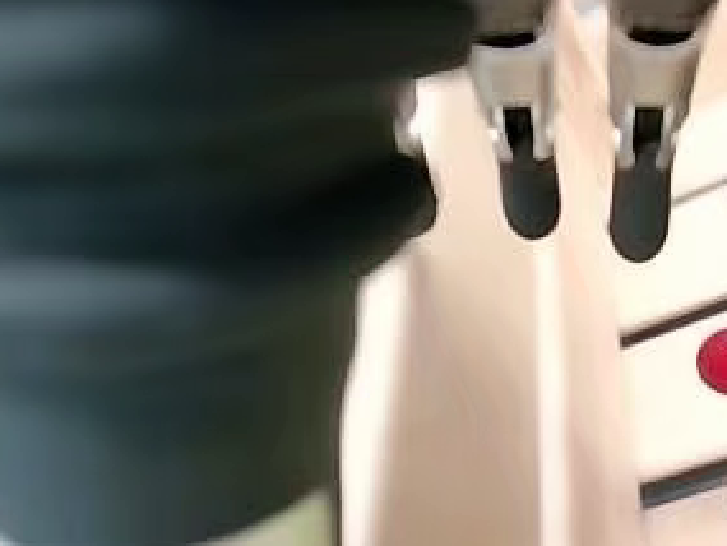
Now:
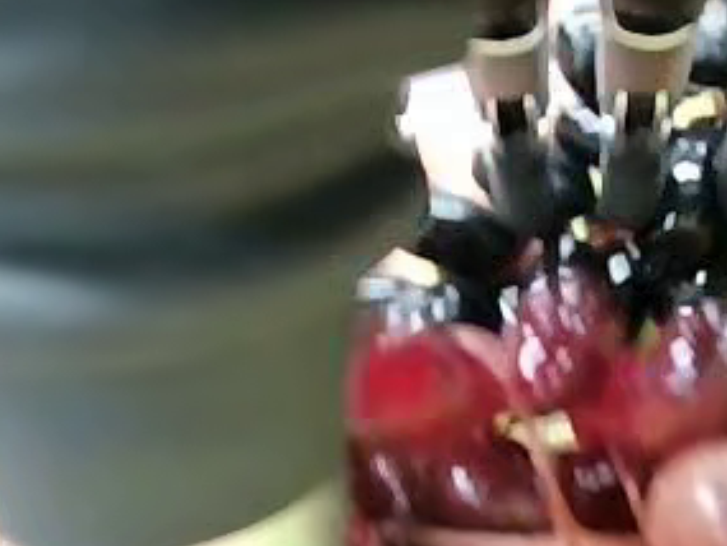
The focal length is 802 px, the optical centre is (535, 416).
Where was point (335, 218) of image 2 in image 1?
on the gripper
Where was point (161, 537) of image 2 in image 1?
on the gripper
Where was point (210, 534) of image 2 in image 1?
on the gripper
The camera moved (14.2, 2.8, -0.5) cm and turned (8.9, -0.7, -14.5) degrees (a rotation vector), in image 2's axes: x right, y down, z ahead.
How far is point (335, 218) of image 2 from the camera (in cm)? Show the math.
Match in image 1: it moves with the camera, so can't triangulate
Estimated depth ≈ 5.8 cm
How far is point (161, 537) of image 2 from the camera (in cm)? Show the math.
Match in image 1: it moves with the camera, so can't triangulate
Estimated depth ≈ 6.4 cm
